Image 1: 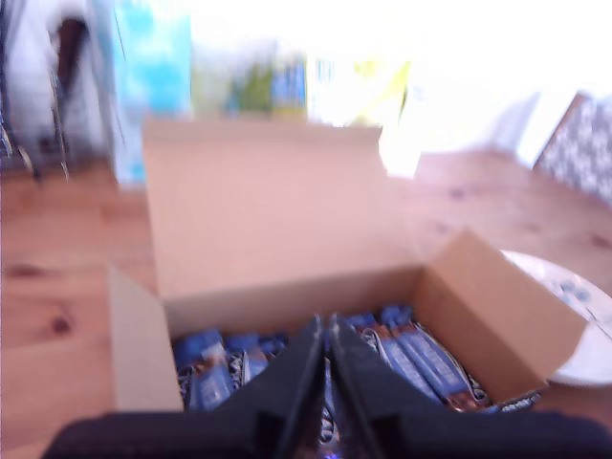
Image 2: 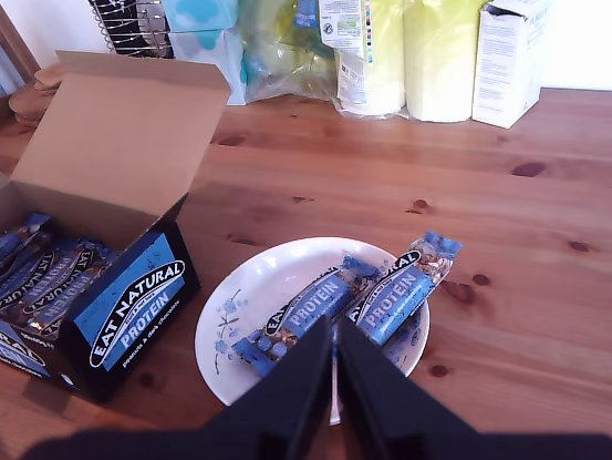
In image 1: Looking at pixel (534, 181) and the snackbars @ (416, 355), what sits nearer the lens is the snackbars @ (416, 355).
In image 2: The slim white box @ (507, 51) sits 0.597 m from the camera.
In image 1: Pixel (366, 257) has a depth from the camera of 0.371 m.
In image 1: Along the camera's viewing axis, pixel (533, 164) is 0.949 m out.
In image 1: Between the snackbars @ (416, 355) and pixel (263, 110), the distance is 0.454 m.
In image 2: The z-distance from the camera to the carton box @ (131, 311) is 0.422 m.
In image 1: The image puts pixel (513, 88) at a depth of 0.910 m.
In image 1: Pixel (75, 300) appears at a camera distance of 0.399 m.
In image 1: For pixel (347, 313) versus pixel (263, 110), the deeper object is pixel (263, 110).
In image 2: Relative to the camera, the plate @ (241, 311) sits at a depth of 0.457 m.
